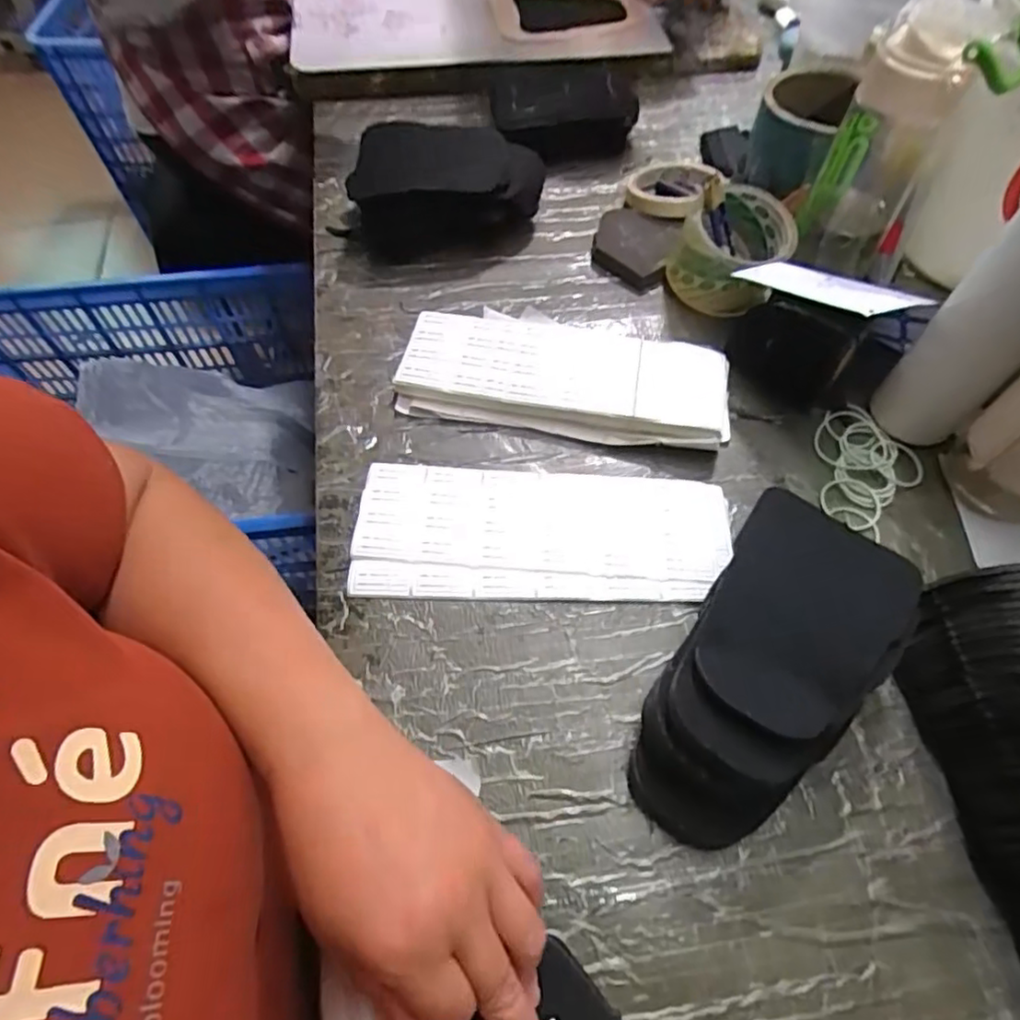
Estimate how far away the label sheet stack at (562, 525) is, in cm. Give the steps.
Opposite edges: (354, 530), (731, 540)
Real span ≈ 27.1 cm
Span in pixels = √((731 − 354)² + (540 − 530)²) = 377 px
Focal length ≈ 630 px
Distance from the camera = focal length × real span / span in pixels = 630 × 27.1 / 377 = 45.3 cm
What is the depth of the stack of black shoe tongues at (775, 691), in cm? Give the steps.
Opposite edges: (857, 533), (681, 843)
Real span ≈ 20.9 cm
Span in pixels = √((857 − 681)² + (843 − 533)²) = 356 px
Distance from the camera = focal length × real span / span in pixels = 630 × 20.9 / 356 = 37.0 cm
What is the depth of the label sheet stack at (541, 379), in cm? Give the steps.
Opposite edges: (403, 356), (728, 407)
Real span ≈ 26.9 cm
Span in pixels = √((728 − 403)² + (407 − 356)²) = 329 px
Distance from the camera = focal length × real span / span in pixels = 630 × 26.9 / 329 = 51.5 cm
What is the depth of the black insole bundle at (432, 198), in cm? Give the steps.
Opposite edges: (346, 190), (543, 190)
Real span ≈ 18.5 cm
Span in pixels = 543 − 346 = 197 px
Distance from the camera = focal length × real span / span in pixels = 630 × 18.5 / 197 = 59.2 cm
